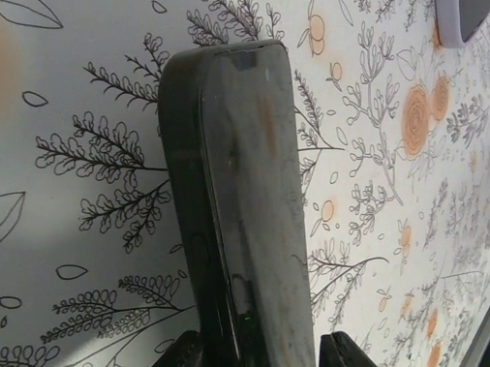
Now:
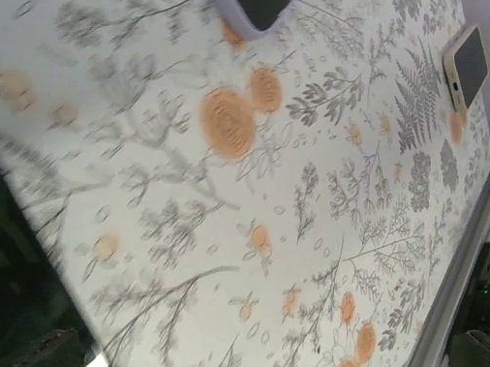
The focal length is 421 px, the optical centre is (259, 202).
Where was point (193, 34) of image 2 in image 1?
[417, 26]
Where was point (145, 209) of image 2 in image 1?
[356, 183]
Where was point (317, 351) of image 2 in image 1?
[408, 357]
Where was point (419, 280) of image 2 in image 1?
[472, 313]
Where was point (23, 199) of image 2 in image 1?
[297, 143]
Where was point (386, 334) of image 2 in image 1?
[445, 357]
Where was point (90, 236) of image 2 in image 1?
[323, 196]
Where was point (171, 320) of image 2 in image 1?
[345, 295]
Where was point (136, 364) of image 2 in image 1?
[318, 328]
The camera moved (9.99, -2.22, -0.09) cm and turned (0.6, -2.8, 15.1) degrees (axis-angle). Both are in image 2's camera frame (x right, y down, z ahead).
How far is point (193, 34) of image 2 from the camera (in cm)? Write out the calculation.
Match in image 1: (417, 26)
Lens distortion: small
Without the rotation = (417, 26) rotated by (-0.6, 2.8, -15.1) degrees = (388, -10)
Parallax in x = 388 - 193 = 195 px
Pixels from centre = 388 - 259 = 129 px
Depth = (focal length × move right - pixels from centre × move ahead) / parallax = (421 × 9.99 - 129 × (-0.09)) / 195 = (4205.79 - (-11.61)) / 195 = 4217.4 / 195 = 21.6 cm
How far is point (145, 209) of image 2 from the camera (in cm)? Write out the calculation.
Match in image 1: (356, 183)
Lens distortion: small
Without the rotation = (356, 183) rotated by (-0.6, 2.8, -15.1) degrees = (370, 160)
Parallax in x = 370 - 145 = 225 px
Pixels from centre = 370 - 259 = 111 px
Depth = (focal length × move right - pixels from centre × move ahead) / parallax = (421 × 9.99 - 111 × (-0.09)) / 225 = (4205.79 - (-9.99)) / 225 = 4215.78 / 225 = 18.7 cm
